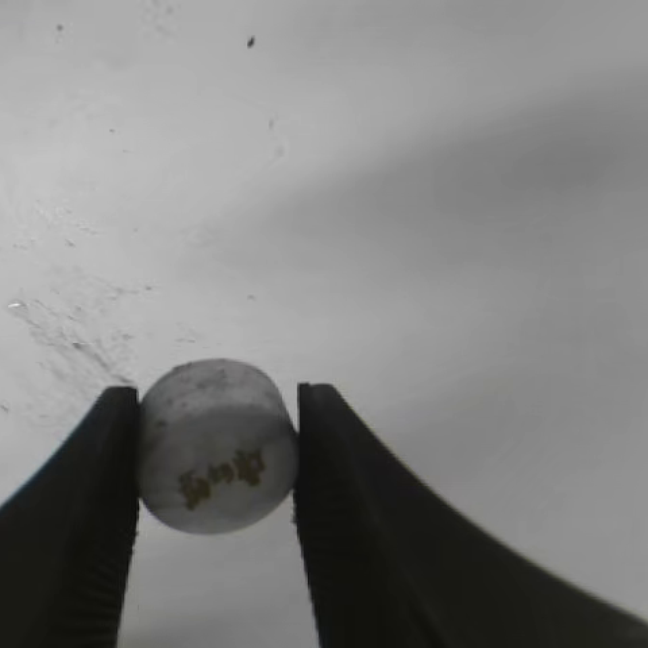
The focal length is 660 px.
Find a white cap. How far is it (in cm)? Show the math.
Pixel: (215, 446)
Opposite edges: (218, 359), (218, 533)
Apparent size = 533 − 359 = 174 px
Real size ≈ 3.0 cm
Depth = focal length × real size ÷ apparent size = 660 × 3.0 ÷ 174 = 11.4 cm
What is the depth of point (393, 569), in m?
0.07
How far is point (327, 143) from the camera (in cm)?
23.8
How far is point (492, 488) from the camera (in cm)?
26.8
